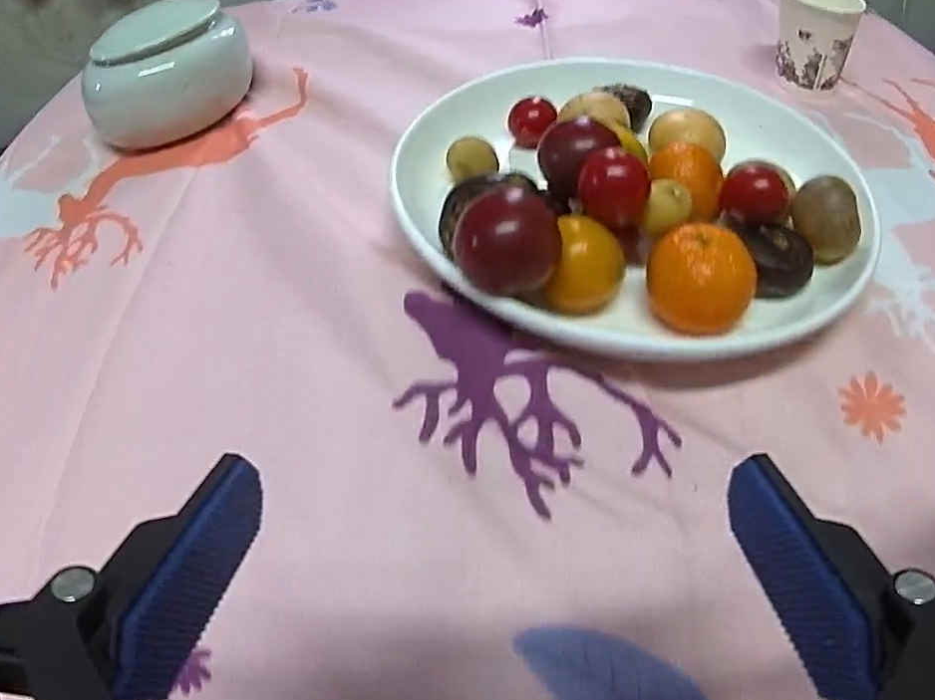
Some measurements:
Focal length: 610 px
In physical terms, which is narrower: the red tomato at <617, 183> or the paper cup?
red tomato
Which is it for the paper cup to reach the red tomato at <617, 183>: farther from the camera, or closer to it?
closer
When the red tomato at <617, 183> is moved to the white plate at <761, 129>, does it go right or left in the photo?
right
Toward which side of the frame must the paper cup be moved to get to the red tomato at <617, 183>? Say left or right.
left
